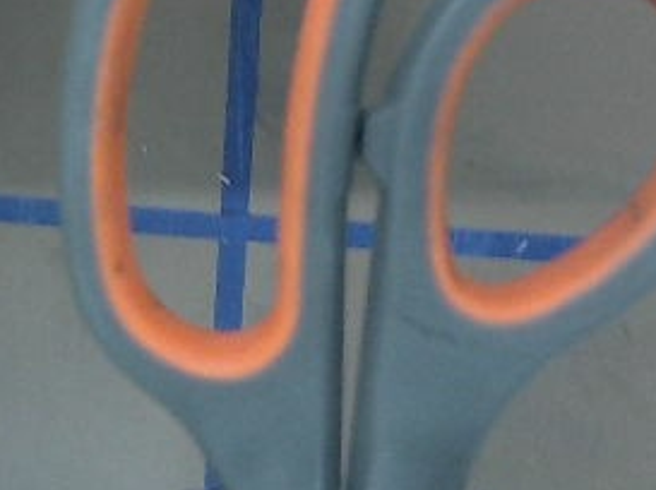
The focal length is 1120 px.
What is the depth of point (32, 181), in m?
0.382
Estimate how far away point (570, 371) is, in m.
0.387
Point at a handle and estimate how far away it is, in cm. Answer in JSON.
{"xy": [255, 390], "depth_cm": 14.5}
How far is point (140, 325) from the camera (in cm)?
14.6
